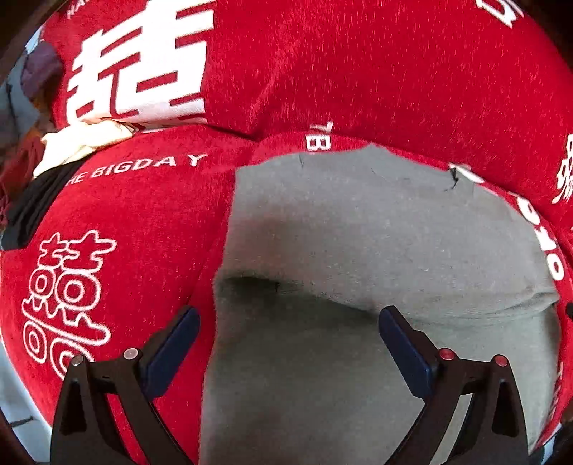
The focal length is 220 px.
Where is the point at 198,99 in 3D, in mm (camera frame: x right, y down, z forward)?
(-127, -205, 246)

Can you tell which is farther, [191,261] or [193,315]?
[191,261]

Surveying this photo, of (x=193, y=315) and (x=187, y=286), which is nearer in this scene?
(x=193, y=315)

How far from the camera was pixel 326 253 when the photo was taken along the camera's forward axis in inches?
6.17

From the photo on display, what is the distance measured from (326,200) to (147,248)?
0.18m

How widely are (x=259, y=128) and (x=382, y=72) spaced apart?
0.19m

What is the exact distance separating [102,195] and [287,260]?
0.864 feet

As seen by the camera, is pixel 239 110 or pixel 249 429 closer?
pixel 249 429

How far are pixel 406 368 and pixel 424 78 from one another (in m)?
0.30

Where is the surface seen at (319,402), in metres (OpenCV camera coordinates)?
(0.020, 0.099, 0.112)

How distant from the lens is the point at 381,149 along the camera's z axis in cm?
25.7

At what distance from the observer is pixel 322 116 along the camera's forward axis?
26.1 cm

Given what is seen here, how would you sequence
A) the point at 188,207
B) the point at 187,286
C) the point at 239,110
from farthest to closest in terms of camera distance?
the point at 239,110
the point at 188,207
the point at 187,286

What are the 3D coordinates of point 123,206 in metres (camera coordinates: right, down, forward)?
(-0.195, -0.044, 0.206)

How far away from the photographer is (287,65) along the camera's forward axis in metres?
0.21

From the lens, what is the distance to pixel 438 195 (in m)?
0.22

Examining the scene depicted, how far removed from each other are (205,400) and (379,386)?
0.374ft

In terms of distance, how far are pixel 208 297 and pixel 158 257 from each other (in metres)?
0.07

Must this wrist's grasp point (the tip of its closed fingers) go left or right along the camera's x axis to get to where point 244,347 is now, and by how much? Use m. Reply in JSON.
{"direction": "left", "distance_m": 0.028}

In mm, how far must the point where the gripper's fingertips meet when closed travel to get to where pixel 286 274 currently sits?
25

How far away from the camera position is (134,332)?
5.82 inches

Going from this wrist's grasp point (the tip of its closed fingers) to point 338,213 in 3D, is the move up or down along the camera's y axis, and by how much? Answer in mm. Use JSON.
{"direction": "up", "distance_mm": 61}

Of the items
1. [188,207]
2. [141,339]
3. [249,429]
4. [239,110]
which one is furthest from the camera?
[239,110]

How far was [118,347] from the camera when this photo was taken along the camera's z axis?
135mm

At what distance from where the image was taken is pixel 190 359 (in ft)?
0.47

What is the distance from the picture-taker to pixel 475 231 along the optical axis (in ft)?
0.60

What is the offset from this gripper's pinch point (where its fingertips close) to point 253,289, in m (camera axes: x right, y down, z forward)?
(-0.023, -0.003, 0.018)
